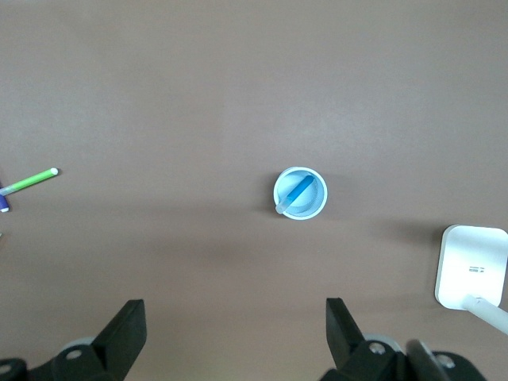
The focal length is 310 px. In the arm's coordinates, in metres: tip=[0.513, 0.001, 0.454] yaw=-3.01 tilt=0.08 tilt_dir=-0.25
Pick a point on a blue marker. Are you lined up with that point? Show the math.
Blue marker: at (282, 205)
Where the gripper would land: (266, 202)
Gap right in the picture: about 0.032 m
Gap up in the picture: about 0.004 m
Picture right, in the arm's axes = (cos(yaw), sin(yaw)) = (cos(-3.01), sin(-3.01)) = (-0.991, -0.131)
Picture up, in the arm's axes = (-sin(yaw), cos(yaw)) = (0.131, -0.991)
Move = gap right * picture right + gap up * picture up = 0.032 * (-0.991, -0.131) + 0.004 * (0.131, -0.991) = (-0.031, -0.008) m
New position = tip + move = (0.513, 0.001) + (-0.031, -0.008) = (0.482, -0.007) m
Distance to move = sqrt((-0.031)^2 + (-0.008)^2) = 0.032 m
Lined up (within 0.02 m)? 0.032 >= 0.02, so no
